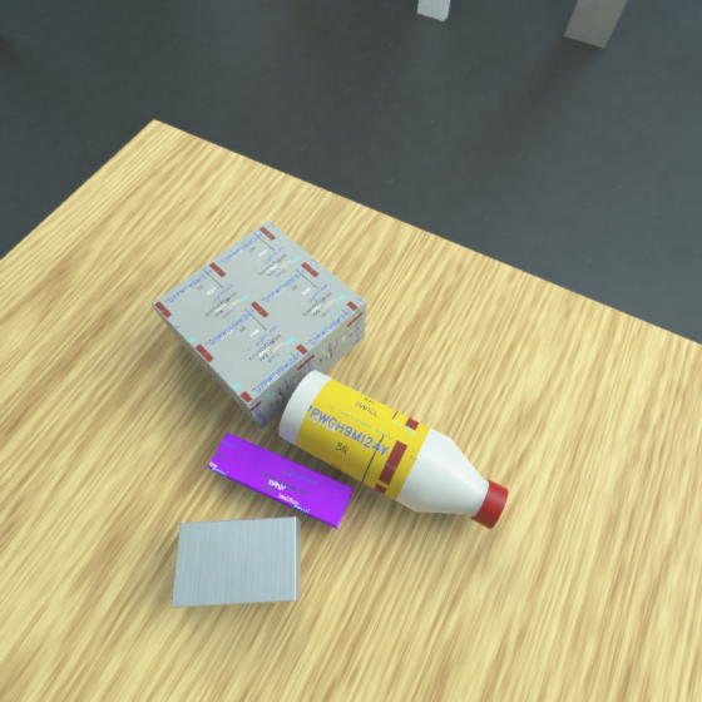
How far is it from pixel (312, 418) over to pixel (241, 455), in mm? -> 65
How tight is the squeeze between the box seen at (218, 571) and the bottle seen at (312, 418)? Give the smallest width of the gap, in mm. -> 42
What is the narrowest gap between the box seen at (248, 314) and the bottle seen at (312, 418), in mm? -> 6
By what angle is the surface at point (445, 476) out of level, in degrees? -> 27
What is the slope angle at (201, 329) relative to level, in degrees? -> 0
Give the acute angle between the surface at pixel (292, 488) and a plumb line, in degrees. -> 90
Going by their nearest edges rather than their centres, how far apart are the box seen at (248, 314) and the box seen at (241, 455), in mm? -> 16
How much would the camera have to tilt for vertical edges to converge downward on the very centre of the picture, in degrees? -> 26
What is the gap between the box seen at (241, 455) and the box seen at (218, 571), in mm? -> 5
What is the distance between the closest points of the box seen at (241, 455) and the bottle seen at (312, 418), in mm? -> 7
